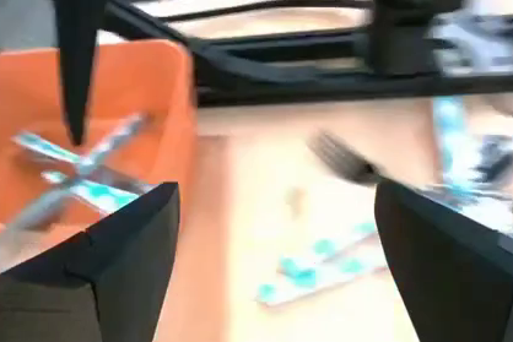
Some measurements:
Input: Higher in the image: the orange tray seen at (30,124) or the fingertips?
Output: the orange tray seen at (30,124)
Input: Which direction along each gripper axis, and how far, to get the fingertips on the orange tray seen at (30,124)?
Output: left 196 millimeters; down 60 millimeters; forward 229 millimeters
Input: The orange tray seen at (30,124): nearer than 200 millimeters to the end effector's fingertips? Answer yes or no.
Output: no
